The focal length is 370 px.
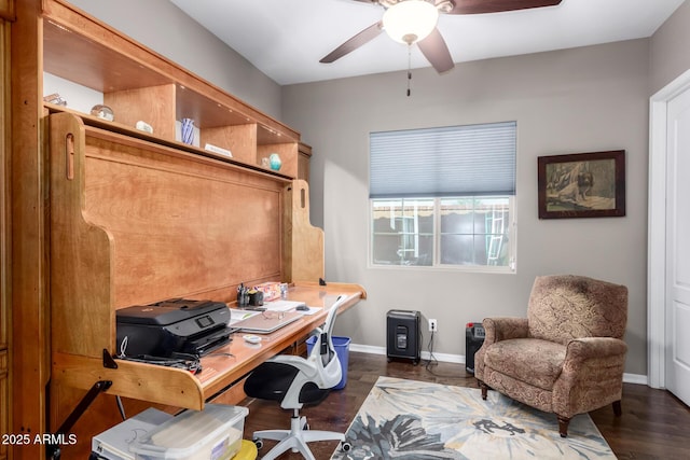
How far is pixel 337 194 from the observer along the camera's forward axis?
376cm

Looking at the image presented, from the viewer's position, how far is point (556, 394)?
2188 millimetres

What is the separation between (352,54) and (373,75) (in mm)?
478

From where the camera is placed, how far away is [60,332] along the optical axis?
1.33m

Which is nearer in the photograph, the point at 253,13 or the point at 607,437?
the point at 607,437

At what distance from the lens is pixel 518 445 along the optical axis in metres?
2.10

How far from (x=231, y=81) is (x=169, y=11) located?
2.32ft

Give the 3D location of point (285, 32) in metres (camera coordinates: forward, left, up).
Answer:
(2.85, 0.46, 1.53)

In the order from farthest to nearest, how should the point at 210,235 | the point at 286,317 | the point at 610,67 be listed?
the point at 610,67, the point at 210,235, the point at 286,317

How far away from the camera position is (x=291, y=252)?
309 centimetres

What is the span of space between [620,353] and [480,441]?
107 centimetres

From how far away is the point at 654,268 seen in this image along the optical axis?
286 centimetres

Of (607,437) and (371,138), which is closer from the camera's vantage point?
(607,437)

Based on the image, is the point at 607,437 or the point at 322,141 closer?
the point at 607,437

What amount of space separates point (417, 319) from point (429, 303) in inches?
8.7

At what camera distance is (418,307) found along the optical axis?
3.53 metres

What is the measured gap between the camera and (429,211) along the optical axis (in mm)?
3580

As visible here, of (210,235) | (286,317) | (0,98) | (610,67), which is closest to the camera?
(0,98)

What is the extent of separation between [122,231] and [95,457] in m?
0.92

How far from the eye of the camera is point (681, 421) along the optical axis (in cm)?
237

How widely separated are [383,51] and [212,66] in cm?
141

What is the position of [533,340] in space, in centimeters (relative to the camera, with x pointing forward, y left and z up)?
(267, -137, -81)

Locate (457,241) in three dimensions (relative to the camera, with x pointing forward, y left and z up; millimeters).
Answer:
(3508, -1076, -113)
